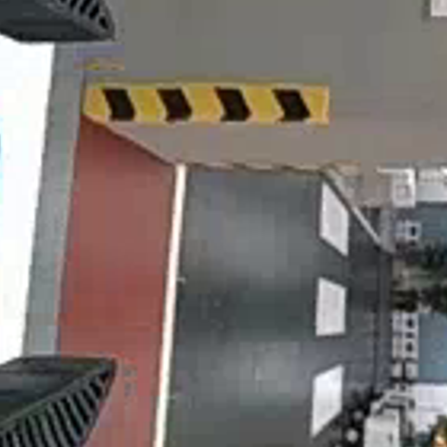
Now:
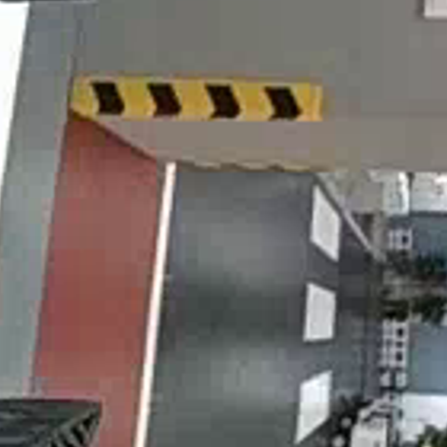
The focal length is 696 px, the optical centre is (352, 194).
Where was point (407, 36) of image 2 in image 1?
[412, 37]
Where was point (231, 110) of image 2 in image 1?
[241, 113]
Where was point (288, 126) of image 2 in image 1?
[297, 128]
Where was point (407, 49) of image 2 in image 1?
[412, 49]
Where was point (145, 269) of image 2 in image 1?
[159, 271]
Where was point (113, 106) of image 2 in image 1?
[124, 112]
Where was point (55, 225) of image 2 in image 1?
[71, 231]
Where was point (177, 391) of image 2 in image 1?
[193, 389]
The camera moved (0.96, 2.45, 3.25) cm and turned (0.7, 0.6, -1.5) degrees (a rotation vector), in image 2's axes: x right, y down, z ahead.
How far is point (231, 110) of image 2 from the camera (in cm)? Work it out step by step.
Same point in image 1: (241, 113)
Lens distortion: small
With the camera's turn undone = (241, 113) rotated by (-0.7, -0.6, 1.5) degrees = (236, 119)
Shift in y = 119 - 110 = 9 px, too small to triangulate
Depth ~ 215.5 cm
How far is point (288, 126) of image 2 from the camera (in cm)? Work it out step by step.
Same point in image 1: (297, 128)
Lens distortion: small
With the camera's turn undone = (297, 128) rotated by (-0.7, -0.6, 1.5) degrees = (291, 135)
Shift in y = 135 - 126 = 9 px, too small to triangulate
Depth ~ 225.1 cm
